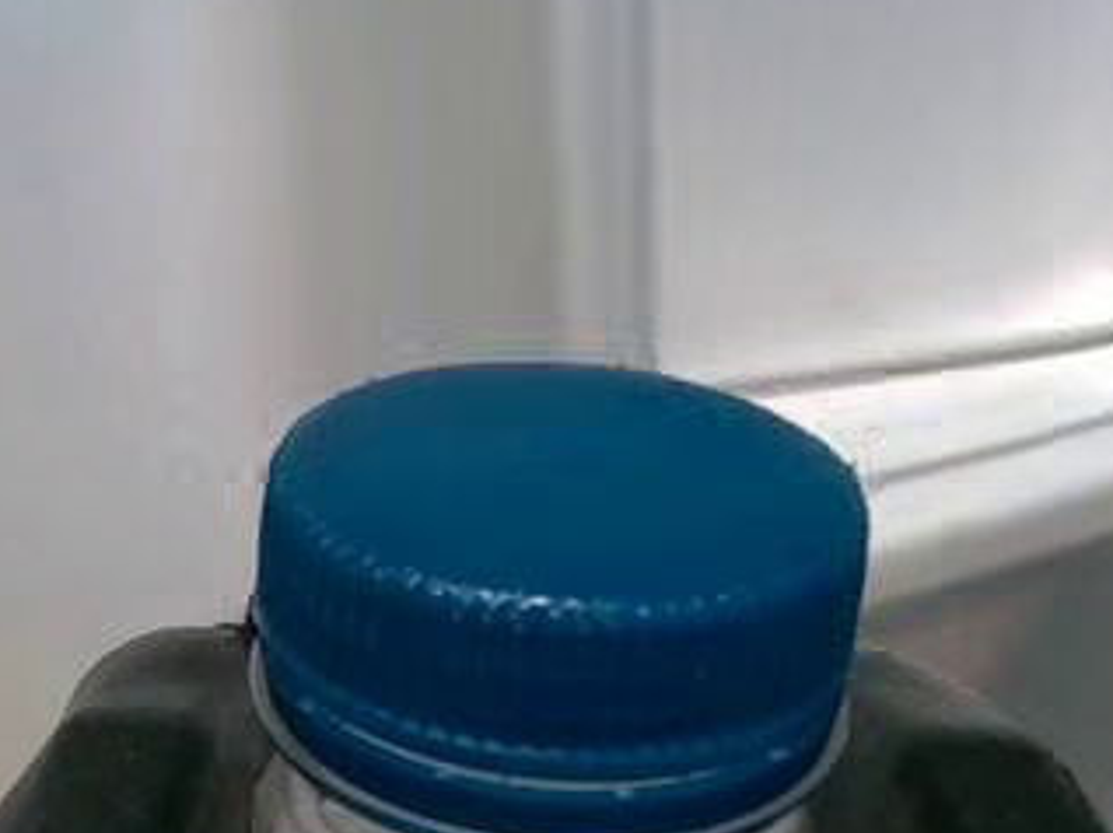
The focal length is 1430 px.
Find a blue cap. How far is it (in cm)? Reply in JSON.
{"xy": [565, 589], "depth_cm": 6.1}
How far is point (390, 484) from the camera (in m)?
0.070
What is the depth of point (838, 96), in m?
0.231
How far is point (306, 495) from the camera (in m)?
0.070
